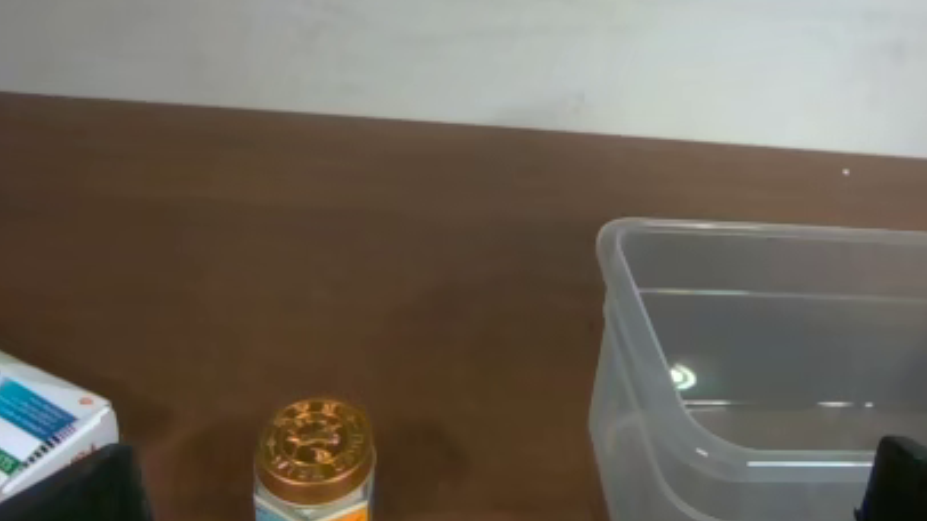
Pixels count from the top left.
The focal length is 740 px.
1. What does the gold lid located at (x=316, y=446) measure across? (Unit: cm) Use a full sentence.
The gold lid located at (x=316, y=446) has a width of 3.7 centimetres.
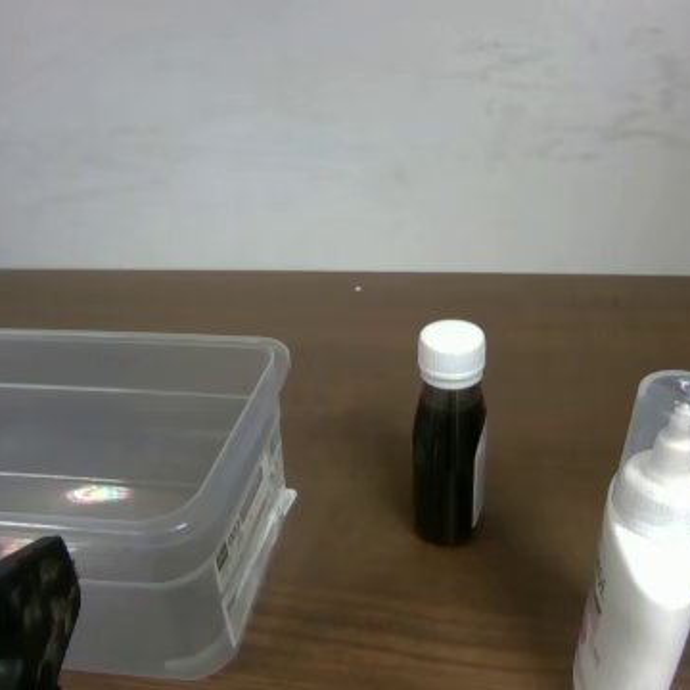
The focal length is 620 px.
2. What does the white cap located at (x=449, y=338) measure across? (Unit: cm) Use a full sentence.
The white cap located at (x=449, y=338) has a width of 2.8 centimetres.
